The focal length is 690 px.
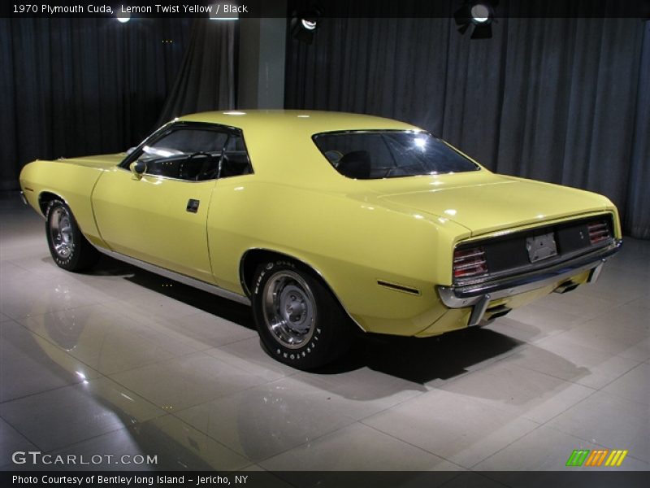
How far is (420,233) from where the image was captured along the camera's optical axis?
117 inches

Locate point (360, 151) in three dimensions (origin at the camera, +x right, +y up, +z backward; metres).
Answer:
(0.20, 0.52, -3.89)

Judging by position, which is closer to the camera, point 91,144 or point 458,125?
point 458,125

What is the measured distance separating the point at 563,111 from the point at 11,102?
7545 mm

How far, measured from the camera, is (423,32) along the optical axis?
966 centimetres

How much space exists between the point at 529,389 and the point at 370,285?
103 cm

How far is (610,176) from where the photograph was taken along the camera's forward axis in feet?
25.8

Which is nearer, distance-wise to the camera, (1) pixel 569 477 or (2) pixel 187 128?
(1) pixel 569 477

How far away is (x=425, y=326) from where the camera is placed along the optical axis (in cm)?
312

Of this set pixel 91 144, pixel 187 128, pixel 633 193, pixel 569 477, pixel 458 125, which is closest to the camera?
pixel 569 477

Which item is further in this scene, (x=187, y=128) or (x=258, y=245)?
(x=187, y=128)

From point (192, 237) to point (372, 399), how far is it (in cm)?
143

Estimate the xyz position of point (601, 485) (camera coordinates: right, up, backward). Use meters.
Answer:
(1.05, -0.92, -2.63)

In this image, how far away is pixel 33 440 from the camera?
2.80 meters

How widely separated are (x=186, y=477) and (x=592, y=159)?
22.2 feet

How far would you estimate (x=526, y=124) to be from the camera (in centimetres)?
858

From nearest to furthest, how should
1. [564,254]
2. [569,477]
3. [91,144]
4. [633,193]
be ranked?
[569,477], [564,254], [633,193], [91,144]

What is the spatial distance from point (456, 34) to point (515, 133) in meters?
1.64

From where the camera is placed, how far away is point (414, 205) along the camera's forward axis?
10.5ft

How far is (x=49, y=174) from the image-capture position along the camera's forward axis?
5.25 m

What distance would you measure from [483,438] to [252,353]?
142cm

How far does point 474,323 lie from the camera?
3.13 m

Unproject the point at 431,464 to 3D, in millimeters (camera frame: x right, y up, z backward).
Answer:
(421, -866, -2723)
